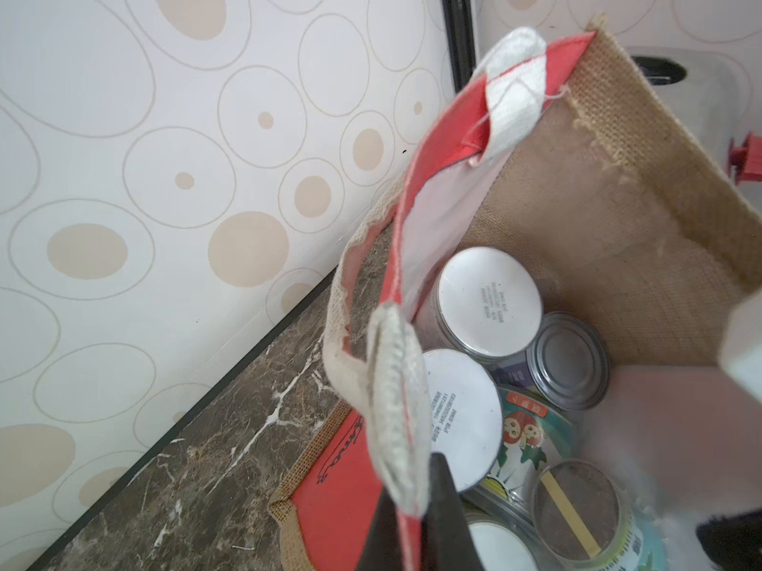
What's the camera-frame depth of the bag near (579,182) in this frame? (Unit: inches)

I'd estimate 7.0 in.

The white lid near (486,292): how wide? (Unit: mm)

The white lid near (486,292): about 78 mm.

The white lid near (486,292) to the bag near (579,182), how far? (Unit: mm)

Straight line: 98 mm.

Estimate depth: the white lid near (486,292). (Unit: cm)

Around 24.7 cm.

